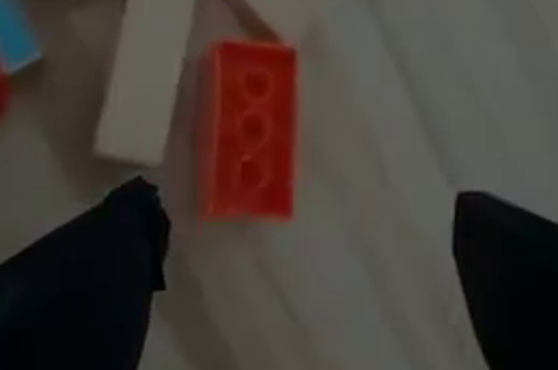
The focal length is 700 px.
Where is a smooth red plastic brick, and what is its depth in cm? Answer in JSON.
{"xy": [248, 106], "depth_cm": 25.2}
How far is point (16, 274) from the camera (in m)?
0.073
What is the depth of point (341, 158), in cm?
28.7
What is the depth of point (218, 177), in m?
0.246
